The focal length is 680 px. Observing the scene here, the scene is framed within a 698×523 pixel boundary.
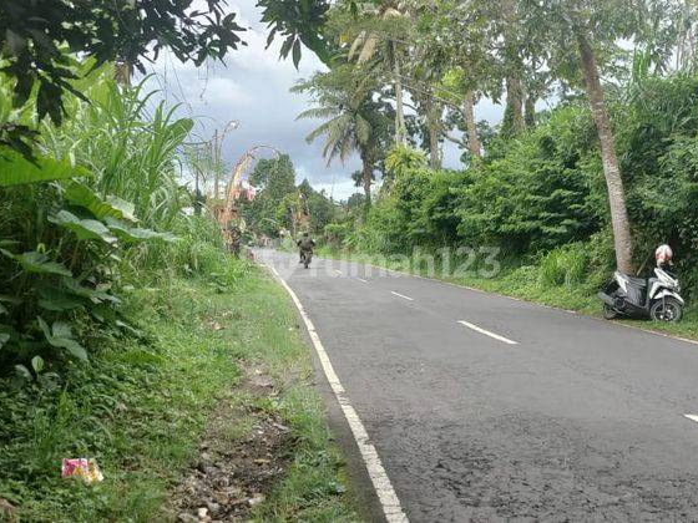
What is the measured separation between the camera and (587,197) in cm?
1721

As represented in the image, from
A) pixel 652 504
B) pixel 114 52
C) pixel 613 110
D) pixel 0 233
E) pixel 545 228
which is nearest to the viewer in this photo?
pixel 114 52

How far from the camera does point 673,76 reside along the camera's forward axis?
14.2 metres

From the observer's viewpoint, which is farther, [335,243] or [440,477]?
[335,243]

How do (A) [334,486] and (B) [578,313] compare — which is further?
(B) [578,313]

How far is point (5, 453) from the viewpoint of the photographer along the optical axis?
12.8 feet

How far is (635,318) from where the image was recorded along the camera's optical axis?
13.0 meters

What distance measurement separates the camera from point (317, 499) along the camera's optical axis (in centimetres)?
424

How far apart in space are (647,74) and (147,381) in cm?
1306

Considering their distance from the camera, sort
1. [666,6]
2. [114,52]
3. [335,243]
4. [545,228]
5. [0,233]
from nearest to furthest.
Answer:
[114,52], [0,233], [666,6], [545,228], [335,243]

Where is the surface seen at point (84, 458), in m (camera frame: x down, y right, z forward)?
(1.18, -1.58, 4.13)

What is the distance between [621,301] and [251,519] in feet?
35.2

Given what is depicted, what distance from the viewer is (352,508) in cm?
414

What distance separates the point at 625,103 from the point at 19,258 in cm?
1404

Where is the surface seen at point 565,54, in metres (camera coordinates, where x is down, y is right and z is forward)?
(-4.21, 4.39, 13.56)

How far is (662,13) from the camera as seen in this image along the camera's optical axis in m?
12.8

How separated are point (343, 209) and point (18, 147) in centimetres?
6926

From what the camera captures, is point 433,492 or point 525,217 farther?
point 525,217

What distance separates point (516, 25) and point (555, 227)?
774cm

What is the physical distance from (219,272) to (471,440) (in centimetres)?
967

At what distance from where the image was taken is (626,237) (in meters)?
14.1

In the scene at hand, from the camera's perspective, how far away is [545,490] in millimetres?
4354

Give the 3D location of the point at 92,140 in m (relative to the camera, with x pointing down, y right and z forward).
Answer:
(-1.14, -2.40, 6.50)
